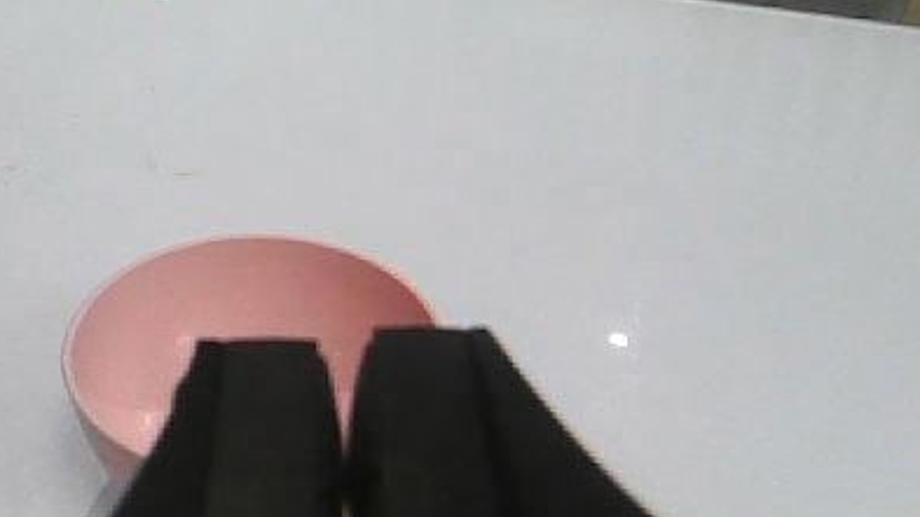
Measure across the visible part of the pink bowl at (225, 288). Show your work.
Physical size ≈ 13.2 cm
Opposite edges: (66, 381), (419, 298)
Size in the image = √((419 - 66)² + (381 - 298)²) = 363 px
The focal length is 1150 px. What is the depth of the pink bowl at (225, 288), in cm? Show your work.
Depth = focal length × physical size / size in the image = 1150 × 13.2 / 363 = 41.8 cm
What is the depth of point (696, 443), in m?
0.45
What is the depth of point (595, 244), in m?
0.58
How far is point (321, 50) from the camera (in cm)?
77.9
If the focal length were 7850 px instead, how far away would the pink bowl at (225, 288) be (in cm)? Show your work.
Depth = focal length × physical size / size in the image = 7850 × 13.2 / 363 = 285.5 cm
